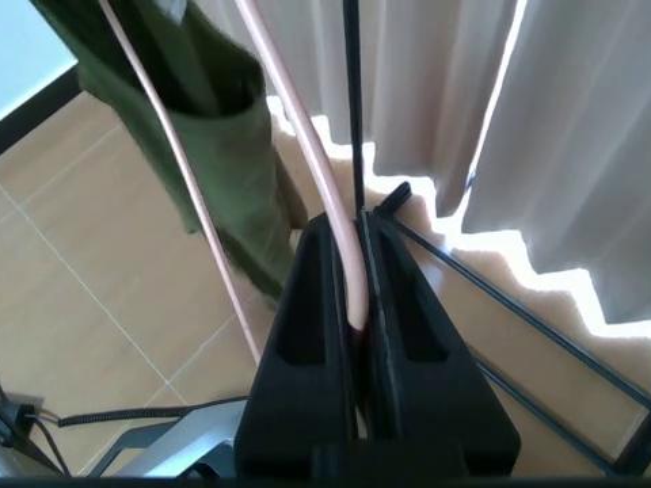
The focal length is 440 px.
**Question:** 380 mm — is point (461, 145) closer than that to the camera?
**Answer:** No.

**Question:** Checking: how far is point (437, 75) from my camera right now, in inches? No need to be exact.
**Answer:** 30 in.

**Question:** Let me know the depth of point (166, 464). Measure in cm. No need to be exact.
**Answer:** 72 cm.

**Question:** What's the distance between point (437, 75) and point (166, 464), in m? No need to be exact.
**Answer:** 0.80 m.

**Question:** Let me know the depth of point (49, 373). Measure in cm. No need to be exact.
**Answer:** 110 cm.

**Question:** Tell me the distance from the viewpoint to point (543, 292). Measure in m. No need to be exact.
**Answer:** 0.99 m.

